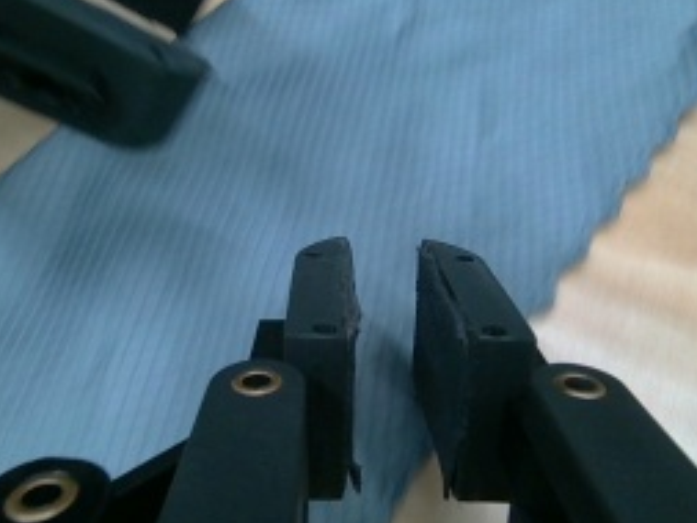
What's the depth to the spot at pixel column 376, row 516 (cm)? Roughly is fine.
10cm, roughly.
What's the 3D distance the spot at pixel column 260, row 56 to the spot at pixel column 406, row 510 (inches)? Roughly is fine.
5in
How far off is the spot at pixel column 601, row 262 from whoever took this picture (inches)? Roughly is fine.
Around 5in.
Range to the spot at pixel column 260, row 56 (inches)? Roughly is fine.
That's 7in.
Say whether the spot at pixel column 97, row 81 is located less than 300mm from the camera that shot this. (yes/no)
yes
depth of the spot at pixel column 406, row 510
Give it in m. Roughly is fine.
Approximately 0.10m.
